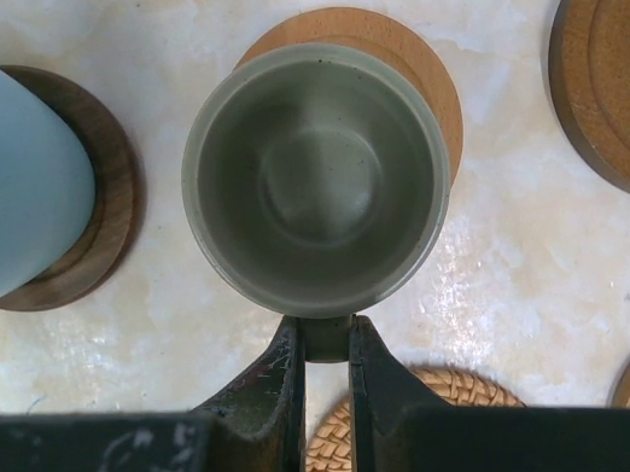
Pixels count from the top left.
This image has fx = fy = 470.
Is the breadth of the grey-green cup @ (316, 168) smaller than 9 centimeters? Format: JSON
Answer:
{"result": true}
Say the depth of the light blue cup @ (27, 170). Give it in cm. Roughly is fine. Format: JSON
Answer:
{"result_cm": 12}
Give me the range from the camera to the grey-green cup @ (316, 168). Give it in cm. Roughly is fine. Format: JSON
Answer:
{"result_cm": 14}
